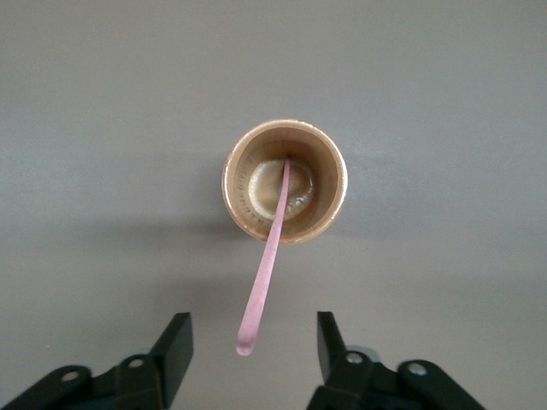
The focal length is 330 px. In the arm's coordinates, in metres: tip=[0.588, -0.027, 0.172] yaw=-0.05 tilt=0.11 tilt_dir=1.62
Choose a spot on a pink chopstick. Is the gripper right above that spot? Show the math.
Pink chopstick: at (266, 264)
Where the gripper would land: (253, 326)
Offset right in the image: about 0.006 m
Offset up in the image: about 0.026 m
Image right, in the arm's axes = (cos(yaw), sin(yaw)) = (cos(-0.05), sin(-0.05)) = (0.999, -0.050)
Image up, in the arm's axes = (-sin(yaw), cos(yaw)) = (0.050, 0.999)
Move = offset right * image right + offset up * image up = 0.006 * (0.999, -0.050) + 0.026 * (0.050, 0.999) = (0.007, 0.026) m
Target = tip + move = (0.588, -0.027) + (0.007, 0.026) = (0.595, -0.001) m
Distance to move = sqrt(0.007^2 + 0.026^2) = 0.027 m
Lined up (within 0.02 m)? 0.027 >= 0.02, so no
